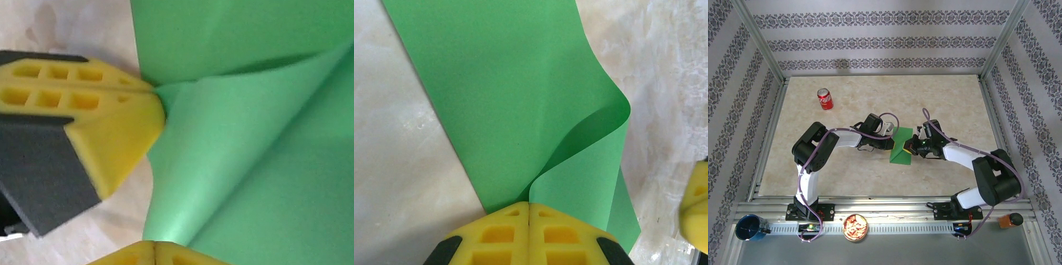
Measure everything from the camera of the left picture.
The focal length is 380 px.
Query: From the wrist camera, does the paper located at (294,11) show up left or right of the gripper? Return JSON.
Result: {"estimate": "right"}
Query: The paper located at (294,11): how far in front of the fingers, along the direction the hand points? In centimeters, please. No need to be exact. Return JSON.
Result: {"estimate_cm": 3}
